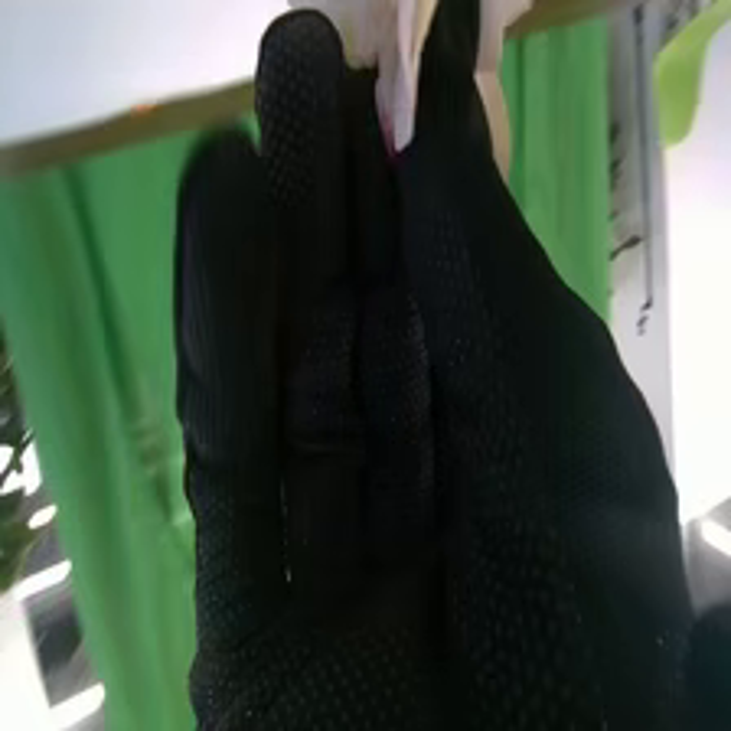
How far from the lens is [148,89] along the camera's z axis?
0.293 meters

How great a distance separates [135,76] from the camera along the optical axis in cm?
27.3
